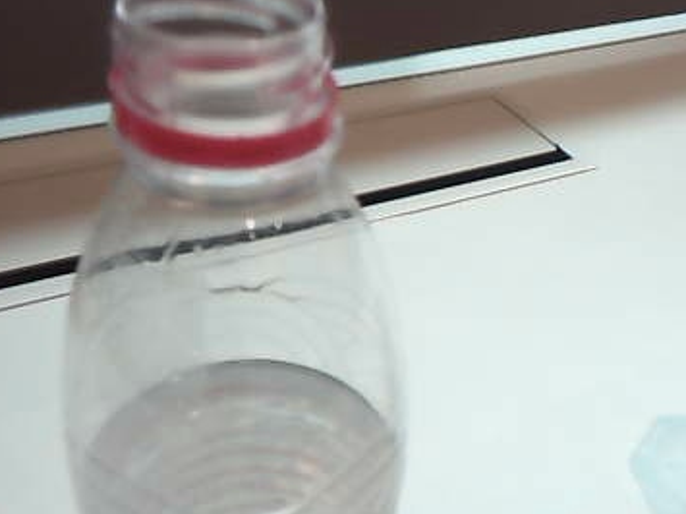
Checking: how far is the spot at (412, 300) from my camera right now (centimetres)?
43.3 centimetres

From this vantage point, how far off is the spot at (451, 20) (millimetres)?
621 millimetres

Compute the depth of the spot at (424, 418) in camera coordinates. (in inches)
14.5 inches

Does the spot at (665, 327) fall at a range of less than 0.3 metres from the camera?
no

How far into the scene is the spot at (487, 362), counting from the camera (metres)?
0.398 metres

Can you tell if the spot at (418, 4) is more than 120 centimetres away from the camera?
no

